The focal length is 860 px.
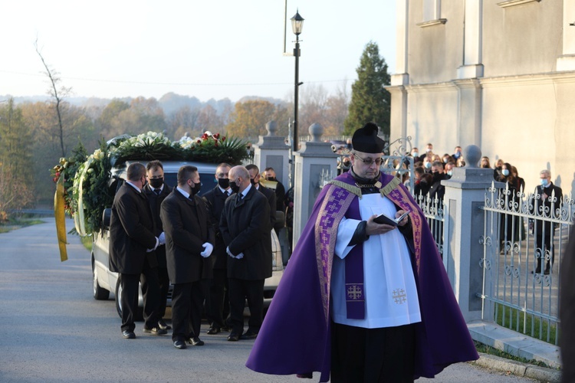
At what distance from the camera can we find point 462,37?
27.8 m

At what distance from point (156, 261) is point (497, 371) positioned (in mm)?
4080

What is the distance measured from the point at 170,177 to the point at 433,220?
11.7 feet

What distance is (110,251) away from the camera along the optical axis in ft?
32.7

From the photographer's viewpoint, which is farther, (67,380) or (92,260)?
(92,260)

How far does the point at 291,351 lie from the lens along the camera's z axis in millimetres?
5859

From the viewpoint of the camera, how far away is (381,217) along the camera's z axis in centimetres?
571

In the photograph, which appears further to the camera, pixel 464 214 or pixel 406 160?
pixel 406 160

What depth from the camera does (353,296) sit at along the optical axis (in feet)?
19.1

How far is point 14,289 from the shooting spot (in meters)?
13.7

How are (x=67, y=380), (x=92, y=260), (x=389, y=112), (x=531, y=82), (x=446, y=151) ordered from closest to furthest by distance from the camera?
1. (x=67, y=380)
2. (x=92, y=260)
3. (x=531, y=82)
4. (x=446, y=151)
5. (x=389, y=112)

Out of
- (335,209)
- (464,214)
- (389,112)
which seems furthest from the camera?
(389,112)

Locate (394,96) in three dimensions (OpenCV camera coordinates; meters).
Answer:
(4.04, -3.60, 32.56)

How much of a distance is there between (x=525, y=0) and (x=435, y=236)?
15.8 meters

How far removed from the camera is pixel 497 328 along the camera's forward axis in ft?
29.9

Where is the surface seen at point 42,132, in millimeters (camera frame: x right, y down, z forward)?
(-20950, -5016, 73812)

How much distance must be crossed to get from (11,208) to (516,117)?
128ft

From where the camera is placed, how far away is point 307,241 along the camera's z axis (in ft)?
19.8

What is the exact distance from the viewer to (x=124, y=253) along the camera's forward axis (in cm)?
977

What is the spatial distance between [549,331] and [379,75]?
175ft

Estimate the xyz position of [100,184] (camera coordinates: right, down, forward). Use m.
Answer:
(-2.60, -0.10, 11.95)

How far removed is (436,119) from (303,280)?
79.4 feet

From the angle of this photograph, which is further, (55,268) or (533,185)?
(533,185)
